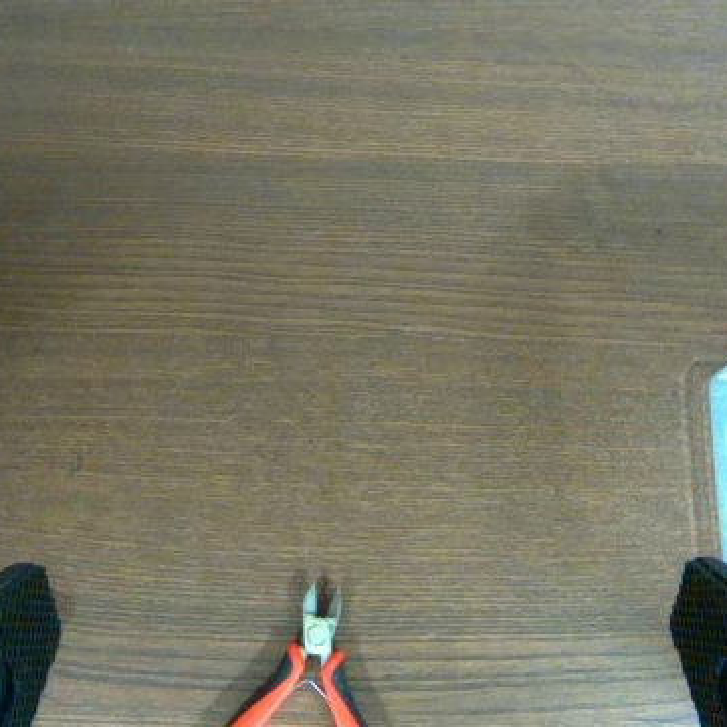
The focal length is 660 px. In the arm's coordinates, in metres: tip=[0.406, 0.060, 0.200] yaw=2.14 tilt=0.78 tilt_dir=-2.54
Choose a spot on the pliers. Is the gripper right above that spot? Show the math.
Pliers: pixel (312, 645)
Going straight down, the gripper lands at: (378, 589)
Offset right in the image ≈ -0.028 m
Offset up in the image ≈ -0.023 m
Image right, in the arm's axes = (cos(yaw), sin(yaw)) = (cos(2.14), sin(2.14)) = (-0.539, 0.842)
Image up, in the arm's axes = (-sin(yaw), cos(yaw)) = (-0.842, -0.539)
Move = offset right · image right + offset up · image up = -0.028 · (-0.539, 0.842) + (-0.023) · (-0.842, -0.539) = (0.034, -0.011) m
Goal = tip + move = (0.406, 0.060) + (0.034, -0.011) = (0.440, 0.049) m
Distance to move = √(0.034² + (-0.011)²) = 0.036 m
Lined up (within 0.02 m)? 0.036 ≥ 0.02, so no
